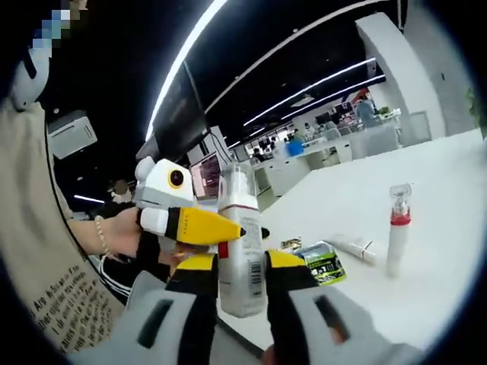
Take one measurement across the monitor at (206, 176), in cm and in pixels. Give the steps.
Real size: about 21.2 cm
Edges: (203, 159), (211, 198)
Size in pixels = sqrt((211 - 203)^2 + (198 - 159)^2) = 40 px
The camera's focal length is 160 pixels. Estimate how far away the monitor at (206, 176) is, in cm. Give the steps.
Depth = focal length * real size / size in pixels = 160 * 21.2 / 40 = 84.8 cm
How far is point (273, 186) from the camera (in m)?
3.316
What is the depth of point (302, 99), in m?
4.936
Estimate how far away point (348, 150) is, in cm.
188.2
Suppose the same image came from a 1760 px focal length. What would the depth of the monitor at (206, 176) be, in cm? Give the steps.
Depth = focal length * real size / size in pixels = 1760 * 21.2 / 40 = 932.8 cm
